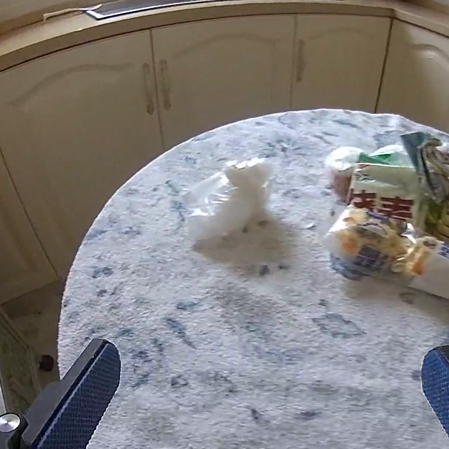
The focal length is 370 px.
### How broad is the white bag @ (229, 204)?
8.5 cm

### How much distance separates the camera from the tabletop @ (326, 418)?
22.2 cm

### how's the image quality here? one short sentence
it's a bit soft and low-res, but the main things are still easy to make out.

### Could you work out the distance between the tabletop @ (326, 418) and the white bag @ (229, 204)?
20.0 cm

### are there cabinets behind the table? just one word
yes

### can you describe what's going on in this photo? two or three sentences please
a round table with a pale, blue-patterned cloth sits in front of cream kitchen cabinets. a crumpled whitish plastic bag is near the middle, and a bunch of packaged items is grouped on the right. two dark blue gripper fingers poke in at the lower edges.

